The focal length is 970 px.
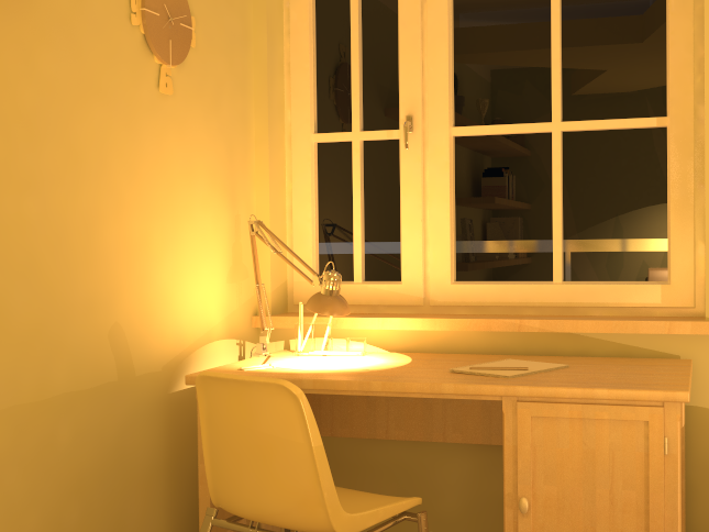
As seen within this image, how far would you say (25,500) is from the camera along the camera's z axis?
2344 millimetres

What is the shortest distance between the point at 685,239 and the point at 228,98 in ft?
5.22

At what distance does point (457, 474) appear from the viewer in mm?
3290

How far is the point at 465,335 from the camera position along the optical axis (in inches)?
129

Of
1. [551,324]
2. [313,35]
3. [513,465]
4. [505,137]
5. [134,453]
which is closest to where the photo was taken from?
[513,465]

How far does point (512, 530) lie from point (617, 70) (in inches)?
62.2

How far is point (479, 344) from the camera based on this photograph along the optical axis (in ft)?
10.7

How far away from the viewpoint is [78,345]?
254cm

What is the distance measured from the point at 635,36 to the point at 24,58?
1.93m

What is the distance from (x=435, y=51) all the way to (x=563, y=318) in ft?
3.39

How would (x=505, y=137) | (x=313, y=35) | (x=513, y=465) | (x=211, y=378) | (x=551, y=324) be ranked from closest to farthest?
(x=211, y=378)
(x=513, y=465)
(x=551, y=324)
(x=505, y=137)
(x=313, y=35)

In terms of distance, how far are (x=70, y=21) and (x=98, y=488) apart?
1216mm

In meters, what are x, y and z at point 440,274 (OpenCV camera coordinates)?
(0.30, 0.03, 3.42)

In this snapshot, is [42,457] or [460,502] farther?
[460,502]

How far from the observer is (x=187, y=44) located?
303 centimetres

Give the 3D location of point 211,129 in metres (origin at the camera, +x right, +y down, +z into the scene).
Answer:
(-0.47, -0.45, 3.21)

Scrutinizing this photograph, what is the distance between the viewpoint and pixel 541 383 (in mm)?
2542

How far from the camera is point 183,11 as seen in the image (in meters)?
3.00

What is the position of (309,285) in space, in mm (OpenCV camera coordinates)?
(-165, 71, 3594)

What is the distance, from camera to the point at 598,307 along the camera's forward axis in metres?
3.24

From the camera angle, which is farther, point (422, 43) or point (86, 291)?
point (422, 43)

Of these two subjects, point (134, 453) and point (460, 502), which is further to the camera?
point (460, 502)

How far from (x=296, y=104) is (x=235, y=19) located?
39 cm
